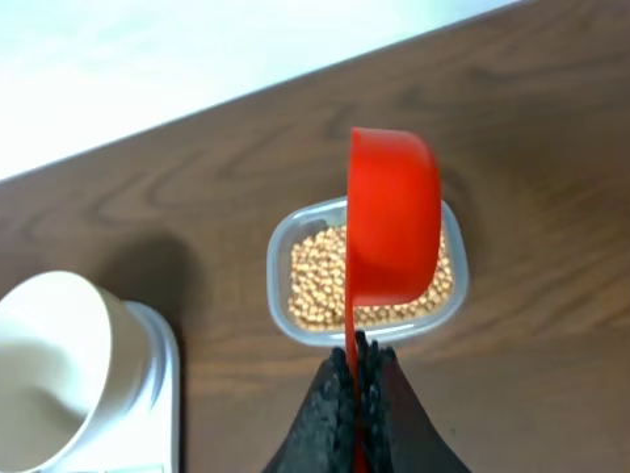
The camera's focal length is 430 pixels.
the point at (x=407, y=72) camera range = 0.47 m
estimated depth of the point at (x=331, y=206) = 0.36 m
farther target (the point at (x=177, y=212), the point at (x=415, y=358)) = the point at (x=177, y=212)
camera-to-point at (x=217, y=276) distance = 0.47 m
distance from camera to the point at (x=246, y=430) = 0.40 m
the point at (x=322, y=288) depth value = 0.36 m
direct distance the point at (x=322, y=288)–the point at (x=331, y=206) = 0.07 m
estimated 3D distance, the point at (x=177, y=212) to the point at (x=407, y=72) = 0.31 m
